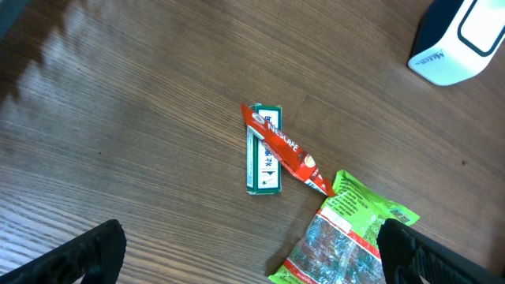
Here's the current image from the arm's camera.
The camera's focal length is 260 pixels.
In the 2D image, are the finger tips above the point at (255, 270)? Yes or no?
Yes.
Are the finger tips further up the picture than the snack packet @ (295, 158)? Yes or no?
No.
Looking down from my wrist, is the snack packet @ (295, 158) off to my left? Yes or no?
No.
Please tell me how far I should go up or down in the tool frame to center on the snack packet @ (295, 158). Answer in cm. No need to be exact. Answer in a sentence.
For the arm to point straight at the snack packet @ (295, 158), its up/down shift in the tool frame is 7 cm down.
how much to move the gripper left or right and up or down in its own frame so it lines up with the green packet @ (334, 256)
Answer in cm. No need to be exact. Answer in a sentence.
The gripper should go 10 cm right and 19 cm down.
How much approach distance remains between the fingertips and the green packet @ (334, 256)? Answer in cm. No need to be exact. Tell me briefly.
Roughly 15 cm.
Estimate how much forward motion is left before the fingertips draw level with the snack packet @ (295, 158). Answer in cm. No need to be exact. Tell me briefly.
18 cm in the pointing direction.
